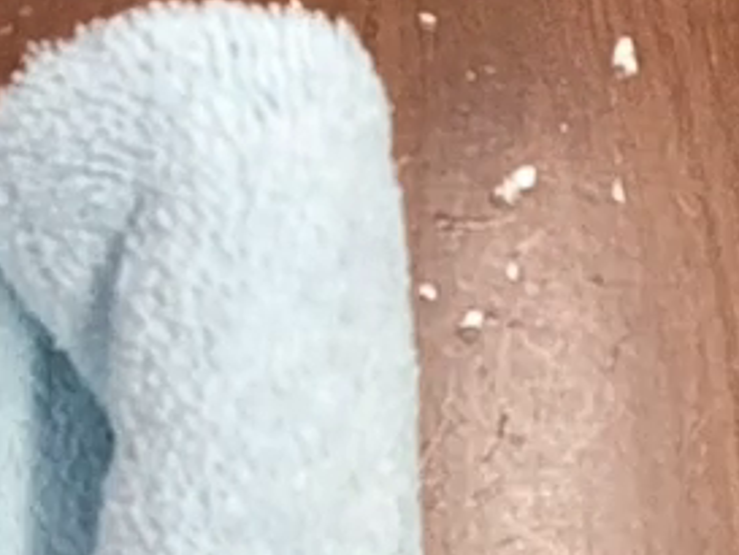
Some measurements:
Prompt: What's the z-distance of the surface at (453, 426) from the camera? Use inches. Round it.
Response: 5 inches.

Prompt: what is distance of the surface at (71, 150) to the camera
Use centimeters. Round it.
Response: 9 centimeters.

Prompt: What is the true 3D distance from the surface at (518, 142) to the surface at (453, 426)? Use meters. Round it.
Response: 0.04 meters.

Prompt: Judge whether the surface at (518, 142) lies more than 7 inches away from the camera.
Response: Nope.

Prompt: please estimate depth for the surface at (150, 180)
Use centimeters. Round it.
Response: 8 centimeters.

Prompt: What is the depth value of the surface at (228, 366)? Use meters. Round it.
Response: 0.08 meters.

